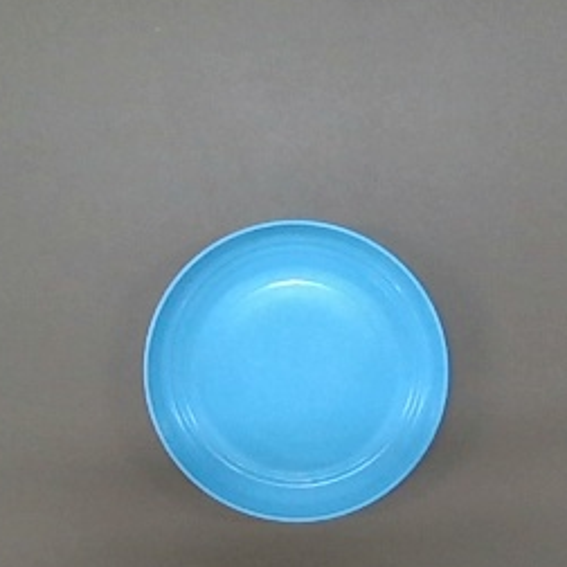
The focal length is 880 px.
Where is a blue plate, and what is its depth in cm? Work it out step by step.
Pixel: (295, 372)
Endpoints: (145, 372), (448, 372)
Size in pixels = 448 − 145 = 303 px
True size ≈ 19.7 cm
Depth = focal length × true size / size in pixels = 880 × 19.7 / 303 = 57.2 cm
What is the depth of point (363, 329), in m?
0.58
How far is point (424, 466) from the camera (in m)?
0.59
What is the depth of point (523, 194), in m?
0.58
